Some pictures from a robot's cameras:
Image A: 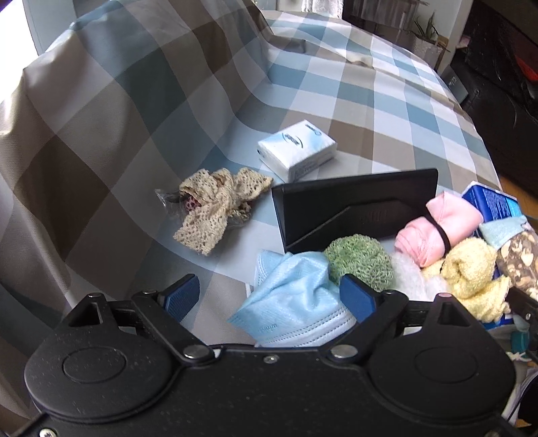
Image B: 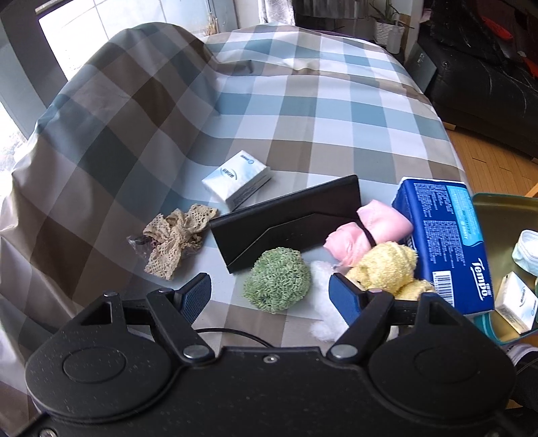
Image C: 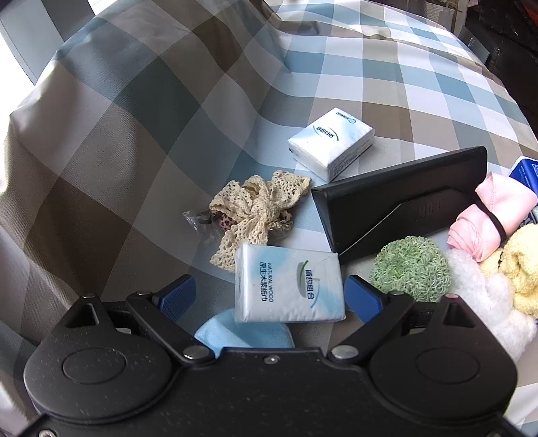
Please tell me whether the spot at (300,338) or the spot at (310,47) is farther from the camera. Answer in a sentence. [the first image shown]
Comparing the spot at (310,47) and the spot at (300,338), the more distant object is the spot at (310,47).
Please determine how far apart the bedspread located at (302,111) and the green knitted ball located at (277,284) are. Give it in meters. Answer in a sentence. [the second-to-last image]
The segment joining the bedspread located at (302,111) and the green knitted ball located at (277,284) has a length of 0.314 m.
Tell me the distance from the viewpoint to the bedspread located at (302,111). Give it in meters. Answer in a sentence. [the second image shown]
The distance from the camera to the bedspread located at (302,111) comes out to 0.405 m.
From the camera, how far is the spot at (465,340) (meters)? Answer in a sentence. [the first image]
The z-distance from the camera to the spot at (465,340) is 0.053 m.
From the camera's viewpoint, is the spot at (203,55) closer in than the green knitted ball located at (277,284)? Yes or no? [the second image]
No
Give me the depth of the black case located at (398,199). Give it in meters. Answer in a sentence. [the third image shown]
The camera sees the black case located at (398,199) at a depth of 0.169 m.
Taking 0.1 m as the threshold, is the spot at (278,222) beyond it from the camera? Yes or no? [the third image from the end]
Yes
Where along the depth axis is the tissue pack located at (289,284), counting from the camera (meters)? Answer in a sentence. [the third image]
The picture puts the tissue pack located at (289,284) at a depth of 0.156 m.
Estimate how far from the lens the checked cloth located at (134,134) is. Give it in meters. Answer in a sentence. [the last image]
The estimated depth of the checked cloth located at (134,134) from the camera is 0.151 m.
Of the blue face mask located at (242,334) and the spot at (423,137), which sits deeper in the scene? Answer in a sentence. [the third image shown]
Of the blue face mask located at (242,334) and the spot at (423,137), the more distant from the viewpoint is the spot at (423,137).
